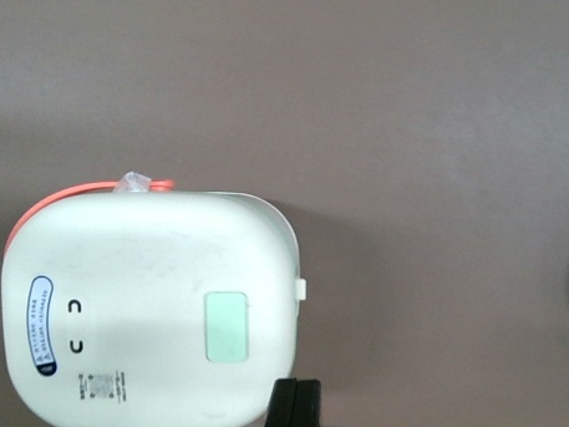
What is the distance between the spot at (142, 16) and the cooker at (152, 316), measured point to point in centimeters? Digits only.
31.4
Between the spot at (269, 225) and the button at (227, 328), how far is it in centimeters? Digits only.
7.0
Work out how far the cooker at (152, 316) is from the camera's viewpoint. Measure in centimeters. Digits only.
30.2
